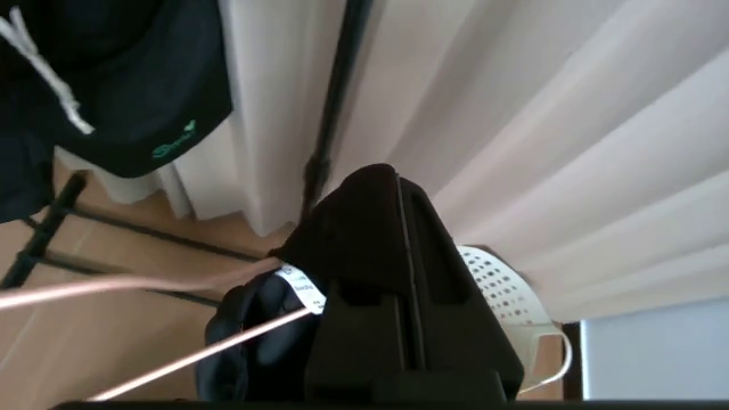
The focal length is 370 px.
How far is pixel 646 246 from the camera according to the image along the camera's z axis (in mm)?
772

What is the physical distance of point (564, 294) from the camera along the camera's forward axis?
3.568 ft

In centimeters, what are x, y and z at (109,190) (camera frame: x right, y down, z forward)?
(-74.4, -4.8, 106.7)

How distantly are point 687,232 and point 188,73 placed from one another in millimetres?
922

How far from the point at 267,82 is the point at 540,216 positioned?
64.4 centimetres

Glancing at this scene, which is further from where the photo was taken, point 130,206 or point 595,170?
point 130,206

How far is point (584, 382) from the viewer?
115.9 centimetres

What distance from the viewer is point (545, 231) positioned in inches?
34.43

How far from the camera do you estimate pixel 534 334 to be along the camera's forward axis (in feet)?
3.400

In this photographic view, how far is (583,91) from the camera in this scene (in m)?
0.536

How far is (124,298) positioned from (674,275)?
1401 millimetres

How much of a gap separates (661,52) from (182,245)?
1.211 metres

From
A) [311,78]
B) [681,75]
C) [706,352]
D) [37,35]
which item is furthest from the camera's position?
[706,352]

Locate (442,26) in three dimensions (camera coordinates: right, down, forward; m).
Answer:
(0.112, -0.259, 0.528)

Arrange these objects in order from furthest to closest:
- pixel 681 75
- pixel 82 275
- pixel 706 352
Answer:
pixel 82 275 → pixel 706 352 → pixel 681 75

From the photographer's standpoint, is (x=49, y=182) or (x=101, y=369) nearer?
(x=49, y=182)

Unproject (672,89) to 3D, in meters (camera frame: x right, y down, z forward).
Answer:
(0.401, -0.154, 0.477)

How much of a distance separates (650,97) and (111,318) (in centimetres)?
130.0

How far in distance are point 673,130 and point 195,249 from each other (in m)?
1.189

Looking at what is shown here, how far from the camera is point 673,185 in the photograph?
0.620 meters

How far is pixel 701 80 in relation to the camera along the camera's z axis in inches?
18.01

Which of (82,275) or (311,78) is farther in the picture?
(82,275)

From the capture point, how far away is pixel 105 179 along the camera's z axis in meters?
1.006
